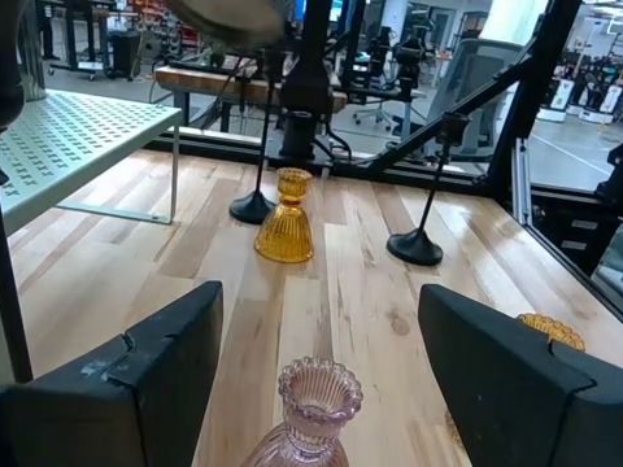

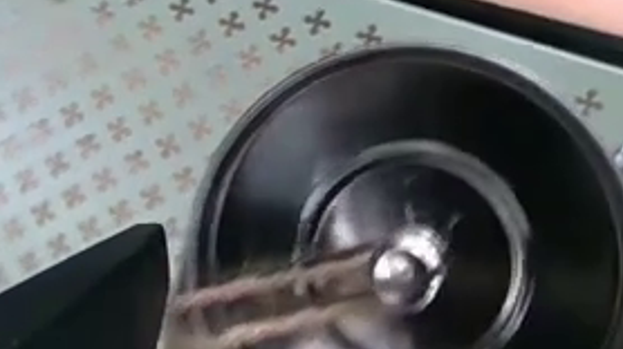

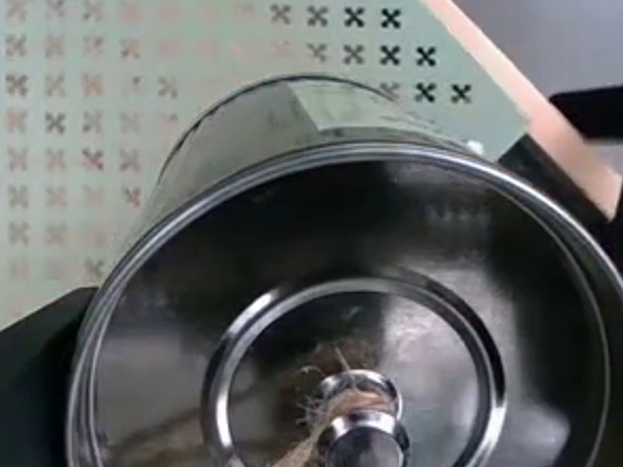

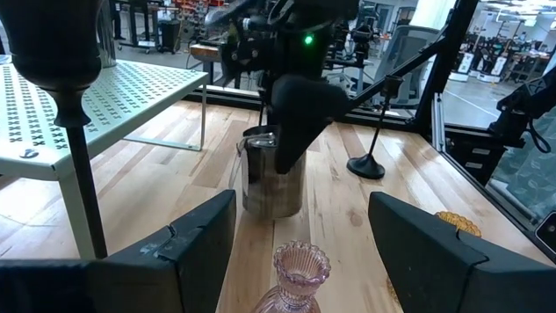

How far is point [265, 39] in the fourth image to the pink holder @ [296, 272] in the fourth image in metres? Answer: 0.220 m.
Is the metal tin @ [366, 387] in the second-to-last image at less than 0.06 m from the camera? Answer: No.
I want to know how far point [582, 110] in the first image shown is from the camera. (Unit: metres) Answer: 3.749 m.
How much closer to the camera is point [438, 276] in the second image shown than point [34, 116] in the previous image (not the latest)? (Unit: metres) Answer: 0.031 m.
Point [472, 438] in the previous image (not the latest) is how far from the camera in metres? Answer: 0.094 m.
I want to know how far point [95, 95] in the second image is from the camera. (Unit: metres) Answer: 0.228 m.
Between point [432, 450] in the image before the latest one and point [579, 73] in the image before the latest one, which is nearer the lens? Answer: Point [432, 450] in the image before the latest one.
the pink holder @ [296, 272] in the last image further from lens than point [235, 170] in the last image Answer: No.
